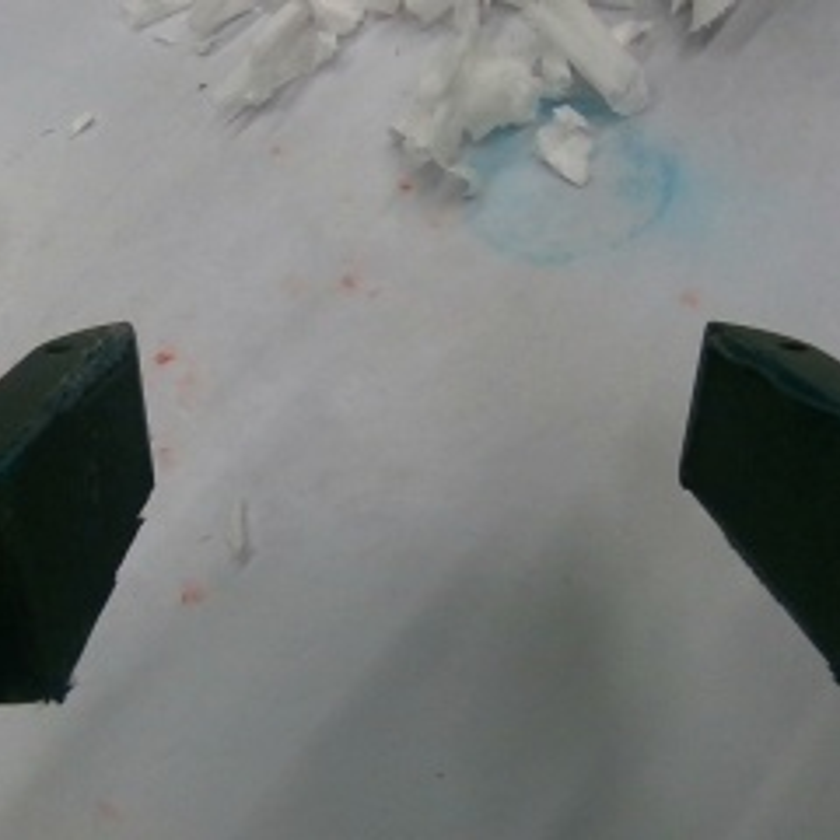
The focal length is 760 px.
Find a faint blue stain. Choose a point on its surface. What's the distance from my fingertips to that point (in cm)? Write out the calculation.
Where the fingertips would meet: at (412, 387), depth ≈ 10.8 cm
Faint blue stain: at (554, 222), depth ≈ 16.3 cm
Forward = object depth - fingertip depth = 16.3 - 10.8 = 5.5 cm
Right of the fingertips ≈ 3.3 cm
Down from the fingertips ≈ -3.8 cm
Distance = √(forward² + right² + down²) = √(5.5² + 3.3² + (-3.8)²) = 7.5 cm
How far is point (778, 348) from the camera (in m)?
0.092
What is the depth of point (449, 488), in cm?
13.9
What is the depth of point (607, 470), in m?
0.133
